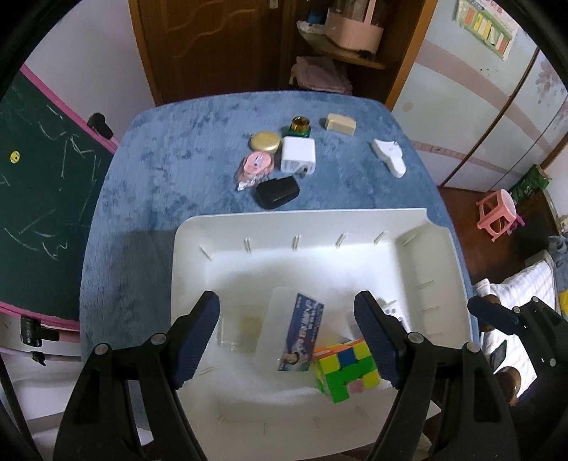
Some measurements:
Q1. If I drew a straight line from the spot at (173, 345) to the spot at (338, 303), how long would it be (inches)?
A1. 8.7

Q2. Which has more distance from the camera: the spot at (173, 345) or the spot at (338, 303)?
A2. spot at (338, 303)

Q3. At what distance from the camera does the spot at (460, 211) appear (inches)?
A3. 47.2

